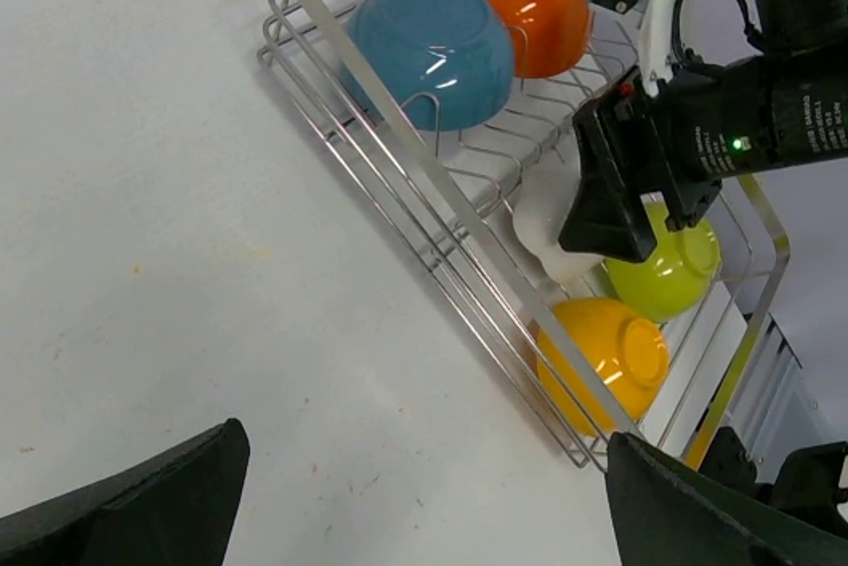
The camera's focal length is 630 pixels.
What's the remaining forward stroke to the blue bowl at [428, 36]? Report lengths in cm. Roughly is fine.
31
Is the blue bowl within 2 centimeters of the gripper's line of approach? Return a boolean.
false
